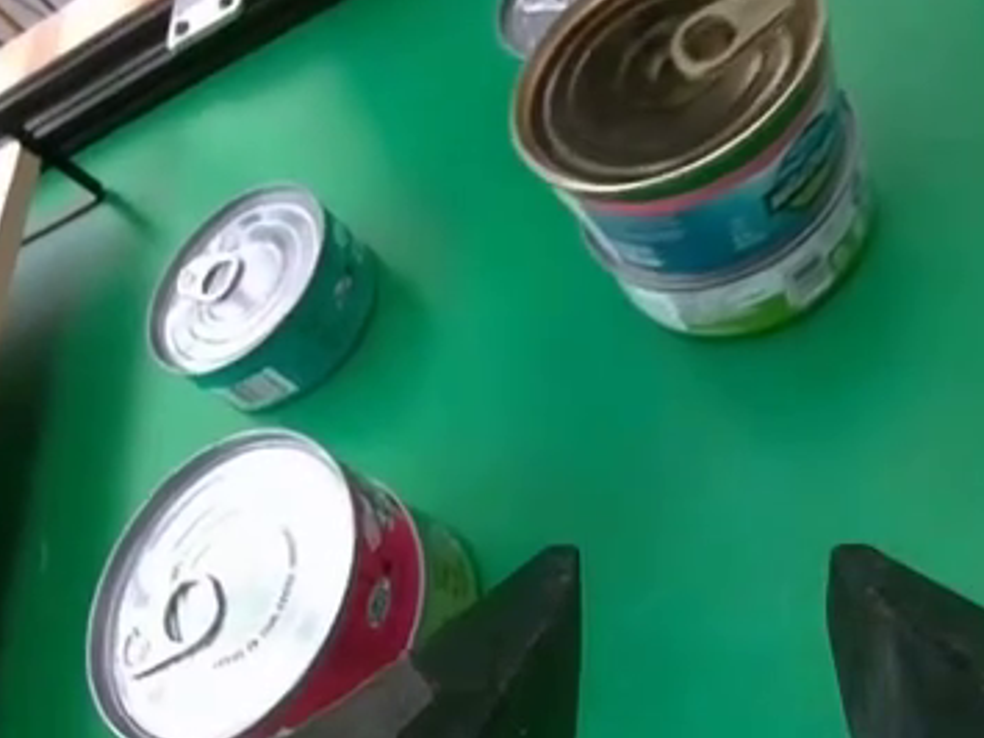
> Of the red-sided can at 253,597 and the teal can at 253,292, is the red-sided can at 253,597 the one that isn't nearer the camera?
no
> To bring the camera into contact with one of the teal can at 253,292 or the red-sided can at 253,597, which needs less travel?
the red-sided can
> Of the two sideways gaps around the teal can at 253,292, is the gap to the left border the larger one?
no
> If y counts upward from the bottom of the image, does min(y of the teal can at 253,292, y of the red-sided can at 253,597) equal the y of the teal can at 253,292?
no
